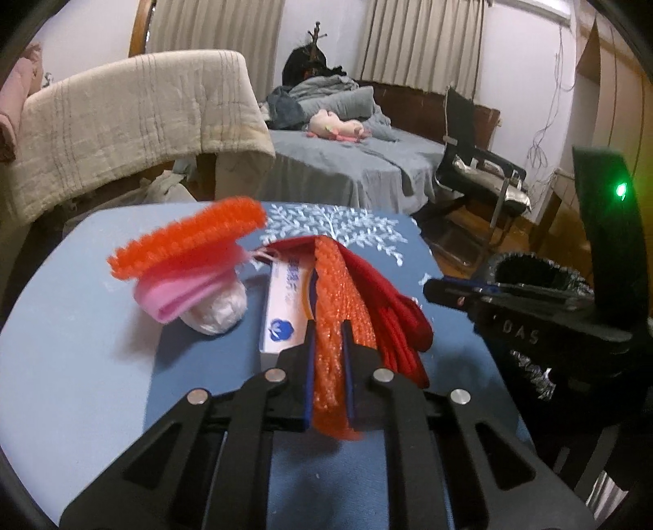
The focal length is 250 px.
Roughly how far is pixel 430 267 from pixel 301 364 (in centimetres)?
24.9

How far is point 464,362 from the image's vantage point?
184mm

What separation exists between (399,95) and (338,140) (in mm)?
1954

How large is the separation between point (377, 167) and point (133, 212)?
813mm

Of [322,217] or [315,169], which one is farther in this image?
[315,169]

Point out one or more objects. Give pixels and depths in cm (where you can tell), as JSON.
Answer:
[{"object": "blue logo", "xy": [281, 331], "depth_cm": 15.3}, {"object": "long orange bubble-textured sheet", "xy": [335, 285], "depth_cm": 13.1}, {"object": "blue tree-print tablecloth", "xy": [82, 367]}, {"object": "white crumpled plastic ball", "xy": [218, 314], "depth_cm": 16.6}]

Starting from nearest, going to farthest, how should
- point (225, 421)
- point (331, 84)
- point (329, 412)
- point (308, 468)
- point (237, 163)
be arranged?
1. point (225, 421)
2. point (329, 412)
3. point (308, 468)
4. point (237, 163)
5. point (331, 84)

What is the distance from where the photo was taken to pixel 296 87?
4.858 feet

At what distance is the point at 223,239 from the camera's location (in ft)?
0.466

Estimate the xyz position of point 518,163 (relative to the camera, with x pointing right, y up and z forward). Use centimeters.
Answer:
(187.3, 103.0, 179.6)

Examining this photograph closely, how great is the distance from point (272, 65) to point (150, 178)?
1.833 metres

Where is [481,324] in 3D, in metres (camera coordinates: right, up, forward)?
(0.071, -0.026, 0.099)

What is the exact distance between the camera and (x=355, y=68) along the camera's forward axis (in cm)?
245.5

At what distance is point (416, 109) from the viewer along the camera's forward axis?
88.04 inches

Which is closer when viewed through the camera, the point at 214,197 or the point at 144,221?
the point at 144,221

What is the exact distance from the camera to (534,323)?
7.3 centimetres

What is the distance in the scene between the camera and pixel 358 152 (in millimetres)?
936

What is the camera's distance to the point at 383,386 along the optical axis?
70mm
